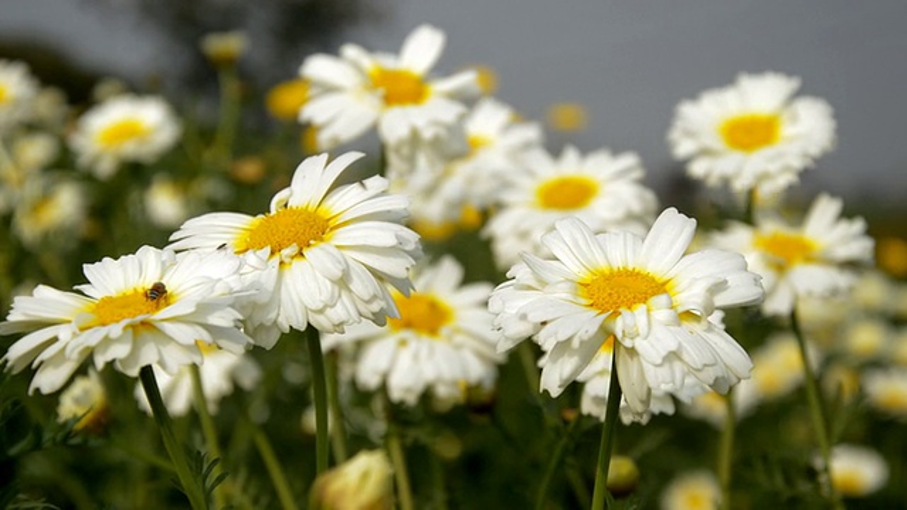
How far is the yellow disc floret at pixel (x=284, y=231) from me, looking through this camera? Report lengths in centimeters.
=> 31.0 centimeters
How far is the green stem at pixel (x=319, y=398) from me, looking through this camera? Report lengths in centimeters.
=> 29.9 centimeters
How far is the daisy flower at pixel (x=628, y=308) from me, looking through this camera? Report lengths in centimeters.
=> 28.8 centimeters
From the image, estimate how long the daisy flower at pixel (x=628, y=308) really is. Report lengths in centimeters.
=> 4.8 centimeters
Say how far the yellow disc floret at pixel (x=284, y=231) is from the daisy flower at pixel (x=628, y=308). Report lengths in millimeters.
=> 71 millimeters
